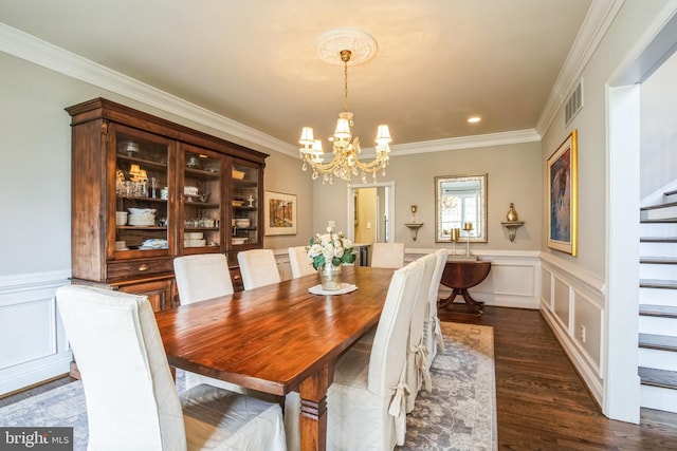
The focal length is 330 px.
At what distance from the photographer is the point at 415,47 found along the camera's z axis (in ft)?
8.04

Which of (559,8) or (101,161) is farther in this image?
(101,161)

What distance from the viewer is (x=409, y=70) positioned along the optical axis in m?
2.80

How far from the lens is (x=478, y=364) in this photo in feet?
9.05

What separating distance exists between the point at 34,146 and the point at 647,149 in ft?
18.9

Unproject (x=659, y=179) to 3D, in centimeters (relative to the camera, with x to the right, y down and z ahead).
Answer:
(343, -50, 349)

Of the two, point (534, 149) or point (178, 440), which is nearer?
point (178, 440)

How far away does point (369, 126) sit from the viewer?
4.34 meters

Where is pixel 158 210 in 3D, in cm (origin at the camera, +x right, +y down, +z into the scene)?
(-166, -14, 300)

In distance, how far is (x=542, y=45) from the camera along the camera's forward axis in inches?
96.9

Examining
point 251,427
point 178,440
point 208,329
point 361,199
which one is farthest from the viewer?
point 361,199

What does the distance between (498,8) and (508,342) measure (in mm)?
2944

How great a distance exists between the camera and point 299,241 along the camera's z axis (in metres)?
5.67

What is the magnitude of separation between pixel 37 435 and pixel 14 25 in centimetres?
266

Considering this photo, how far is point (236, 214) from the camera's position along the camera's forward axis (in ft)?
12.9

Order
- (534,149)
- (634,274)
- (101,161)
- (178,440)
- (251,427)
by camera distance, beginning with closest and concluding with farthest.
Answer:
(178,440), (251,427), (634,274), (101,161), (534,149)

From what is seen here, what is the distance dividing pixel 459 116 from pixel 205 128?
10.1ft

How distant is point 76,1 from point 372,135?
11.5 feet

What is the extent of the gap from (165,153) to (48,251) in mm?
1195

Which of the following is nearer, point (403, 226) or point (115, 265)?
point (115, 265)

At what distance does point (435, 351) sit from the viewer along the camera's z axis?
2967 millimetres

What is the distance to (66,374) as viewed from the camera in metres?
2.64

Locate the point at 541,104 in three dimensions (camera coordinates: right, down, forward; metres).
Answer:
(2.22, -1.33, 3.59)
